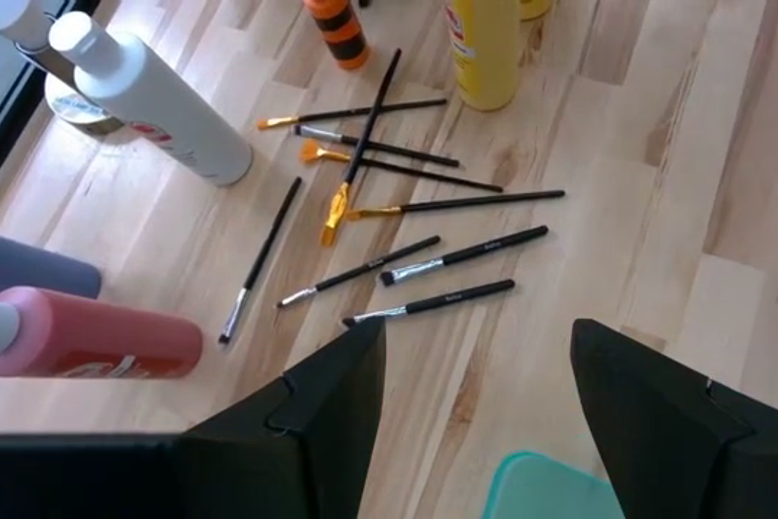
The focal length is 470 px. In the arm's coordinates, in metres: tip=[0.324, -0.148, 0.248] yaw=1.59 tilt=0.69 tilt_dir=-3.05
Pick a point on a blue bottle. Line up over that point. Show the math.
Blue bottle: pixel (9, 264)
Spot straight below the gripper: (469, 402)
Error right in the picture ≈ -0.329 m
Error up in the picture ≈ 0.093 m
Picture right, in the arm's axes = (cos(yaw), sin(yaw)) = (cos(1.59), sin(1.59)) = (-0.019, 1.000)
Picture up, in the arm's axes = (-sin(yaw), cos(yaw)) = (-1.000, -0.019)
Move = error right · picture right + error up · picture up = -0.329 · (-0.019, 1.000) + 0.093 · (-1.000, -0.019) = (-0.087, -0.331) m
New position = tip + move = (0.324, -0.148) + (-0.087, -0.331) = (0.237, -0.479) m
Distance to move = √((-0.087)² + (-0.331)²) = 0.342 m
Lined up before the move (within 0.02 m)? 0.342 ≥ 0.02, so no
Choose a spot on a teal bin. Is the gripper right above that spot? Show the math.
Teal bin: pixel (540, 489)
Spot straight below the gripper: (469, 402)
Error right in the picture ≈ 0.047 m
Error up in the picture ≈ -0.056 m
Picture right, in the arm's axes = (cos(yaw), sin(yaw)) = (cos(1.59), sin(1.59)) = (-0.019, 1.000)
Picture up, in the arm's axes = (-sin(yaw), cos(yaw)) = (-1.000, -0.019)
Move = error right · picture right + error up · picture up = 0.047 · (-0.019, 1.000) + (-0.056) · (-1.000, -0.019) = (0.055, 0.048) m
New position = tip + move = (0.324, -0.148) + (0.055, 0.048) = (0.379, -0.100) m
Distance to move = √(0.055² + 0.048²) = 0.073 m
Lined up (within 0.02 m)? 0.073 ≥ 0.02, so no
